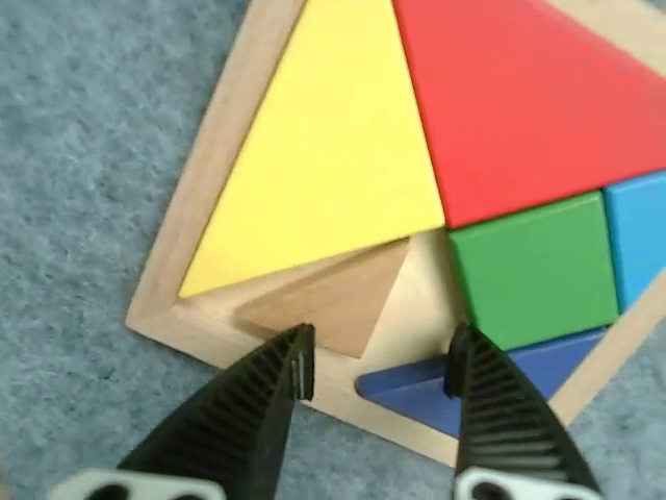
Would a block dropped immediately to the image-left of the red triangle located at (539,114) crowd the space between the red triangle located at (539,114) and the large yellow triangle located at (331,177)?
yes
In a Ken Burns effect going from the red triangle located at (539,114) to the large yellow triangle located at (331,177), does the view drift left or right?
left
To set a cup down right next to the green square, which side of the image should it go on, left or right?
right
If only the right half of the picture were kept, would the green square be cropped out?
no
